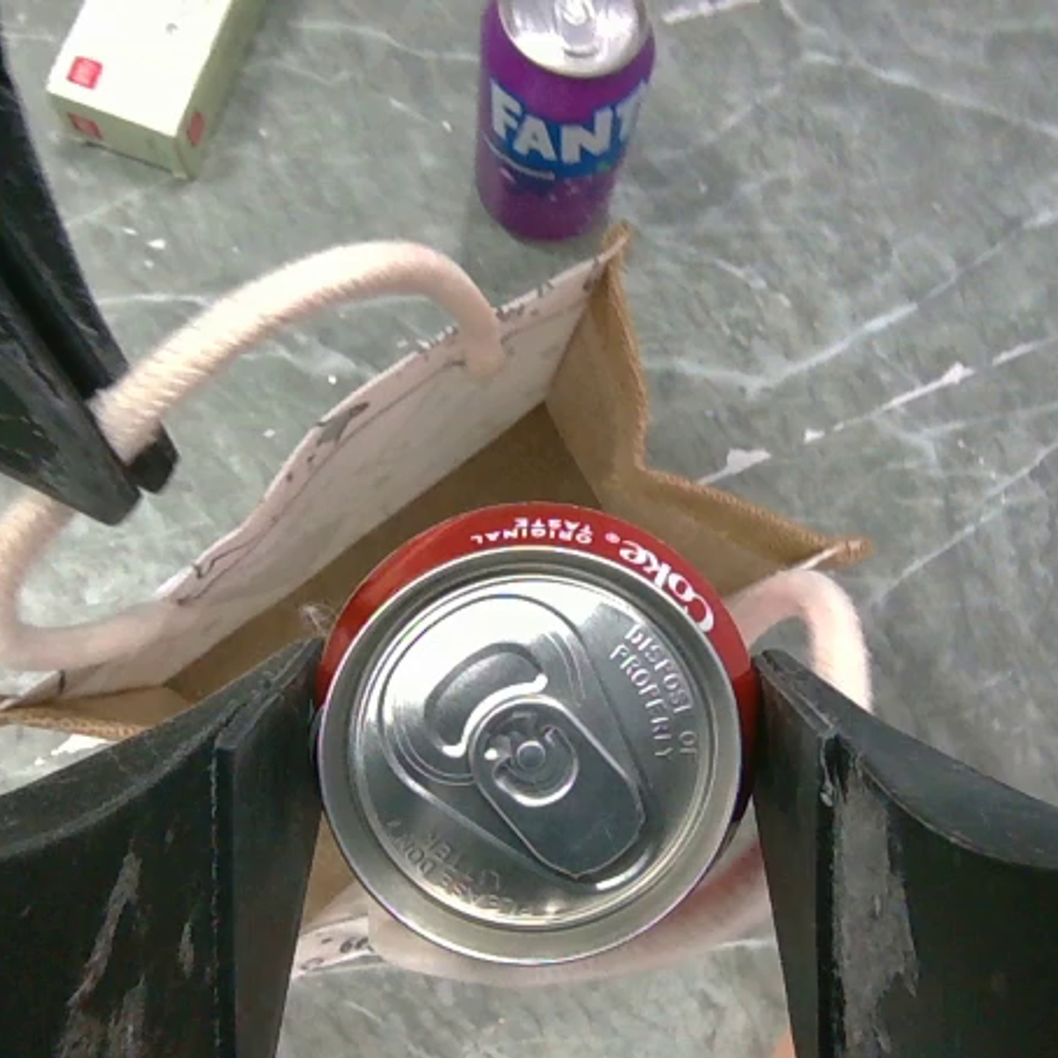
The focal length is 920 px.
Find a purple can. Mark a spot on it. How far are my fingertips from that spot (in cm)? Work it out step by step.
Where the fingertips would meet: pixel (562, 656), depth ≈ 14.9 cm
Purple can: pixel (567, 64), depth ≈ 31.9 cm
Forward = object depth − fingertip depth = 31.9 − 14.9 = 17.0 cm
Right of the fingertips ≈ -0.2 cm
Down from the fingertips ≈ -18.8 cm
Straight-line distance = √(forward² + right² + down²) = √(17.0² + (-0.2)² + (-18.8)²) = 25.3 cm
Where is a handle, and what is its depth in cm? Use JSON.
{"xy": [348, 273], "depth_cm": 17.1}
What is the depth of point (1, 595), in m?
0.18
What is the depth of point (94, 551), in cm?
37.9
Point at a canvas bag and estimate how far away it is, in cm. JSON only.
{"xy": [520, 406], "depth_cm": 37.6}
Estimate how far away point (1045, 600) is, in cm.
43.6
